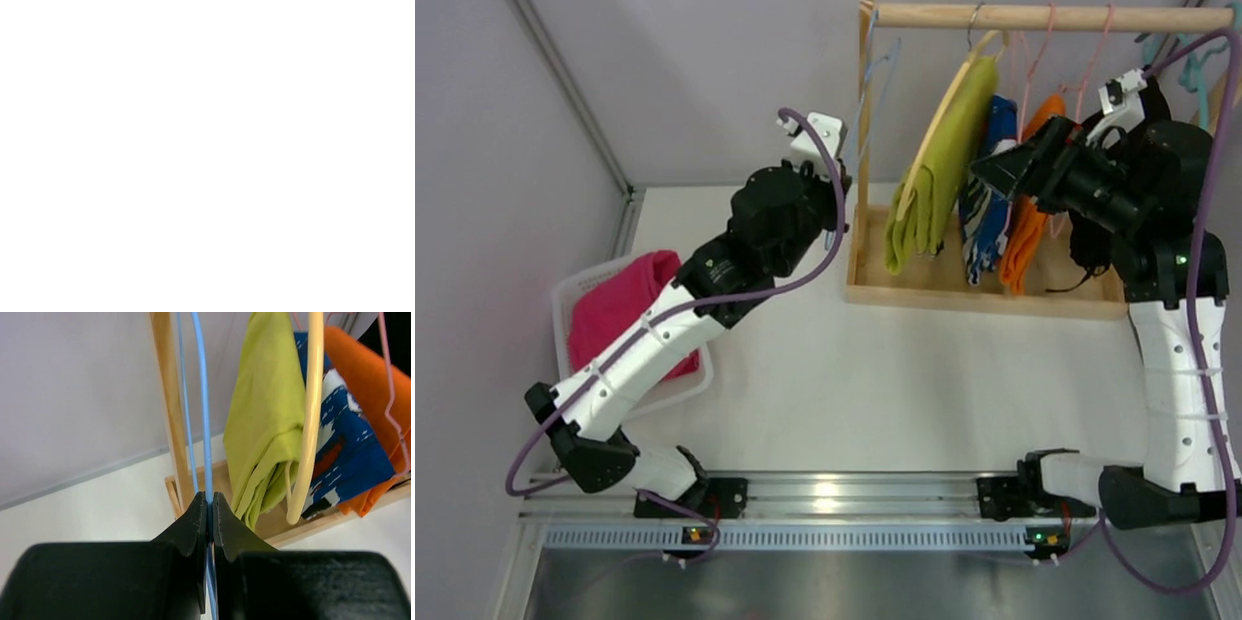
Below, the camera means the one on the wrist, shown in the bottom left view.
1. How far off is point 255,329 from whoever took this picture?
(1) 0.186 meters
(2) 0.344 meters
2
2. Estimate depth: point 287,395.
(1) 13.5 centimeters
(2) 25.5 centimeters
2
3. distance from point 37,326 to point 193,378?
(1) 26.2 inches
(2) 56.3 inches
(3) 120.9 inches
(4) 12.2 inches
4
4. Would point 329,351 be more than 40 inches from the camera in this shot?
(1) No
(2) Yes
1
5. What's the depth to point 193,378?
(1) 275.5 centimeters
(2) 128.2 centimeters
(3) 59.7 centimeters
3
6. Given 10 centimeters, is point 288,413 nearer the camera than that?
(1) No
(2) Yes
1
